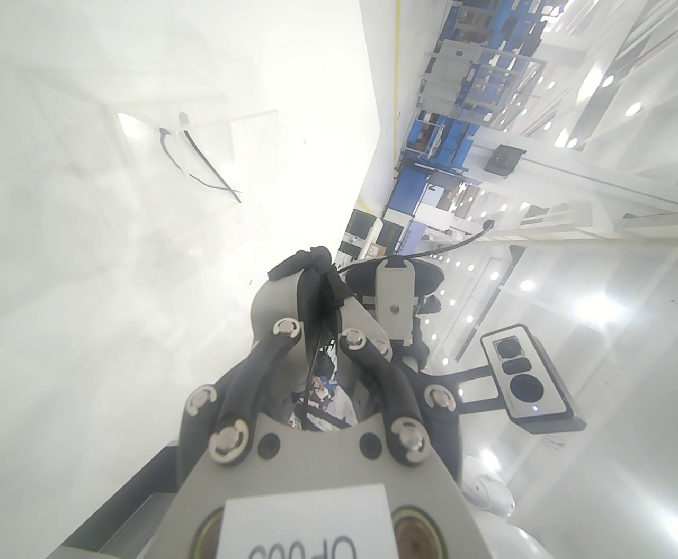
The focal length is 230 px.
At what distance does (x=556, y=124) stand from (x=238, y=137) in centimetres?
631.1

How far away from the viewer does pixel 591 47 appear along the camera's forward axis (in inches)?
145.31

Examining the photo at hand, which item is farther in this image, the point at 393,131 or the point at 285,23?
the point at 393,131

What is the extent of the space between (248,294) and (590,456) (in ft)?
15.968

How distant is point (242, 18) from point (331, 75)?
178 millimetres

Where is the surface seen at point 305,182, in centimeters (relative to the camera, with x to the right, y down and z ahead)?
(-3.2, -15.2, 37.7)

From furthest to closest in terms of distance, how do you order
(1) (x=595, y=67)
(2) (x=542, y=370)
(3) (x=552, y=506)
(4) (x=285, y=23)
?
(1) (x=595, y=67) > (3) (x=552, y=506) > (4) (x=285, y=23) > (2) (x=542, y=370)

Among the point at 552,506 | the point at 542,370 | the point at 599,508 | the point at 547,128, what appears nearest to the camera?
the point at 542,370

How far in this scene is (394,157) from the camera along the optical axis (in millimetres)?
4903

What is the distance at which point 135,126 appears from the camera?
0.463 ft

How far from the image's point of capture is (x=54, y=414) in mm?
162

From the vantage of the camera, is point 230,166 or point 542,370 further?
point 230,166

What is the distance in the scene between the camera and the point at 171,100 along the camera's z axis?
154 millimetres

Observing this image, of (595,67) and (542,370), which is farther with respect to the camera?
(595,67)

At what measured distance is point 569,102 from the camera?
3.998 meters

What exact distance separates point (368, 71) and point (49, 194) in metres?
0.494

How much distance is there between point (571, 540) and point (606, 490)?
0.795 metres

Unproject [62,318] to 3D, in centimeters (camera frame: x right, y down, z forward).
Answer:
(-16.2, 2.5, 14.5)

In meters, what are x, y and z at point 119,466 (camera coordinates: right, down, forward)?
(-0.209, 0.190, 0.239)

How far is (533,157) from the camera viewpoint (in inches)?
166.07

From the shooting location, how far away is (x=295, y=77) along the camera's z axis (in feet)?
0.834

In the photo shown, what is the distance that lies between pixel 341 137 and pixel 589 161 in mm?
5706

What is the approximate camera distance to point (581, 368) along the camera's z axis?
3.360 metres
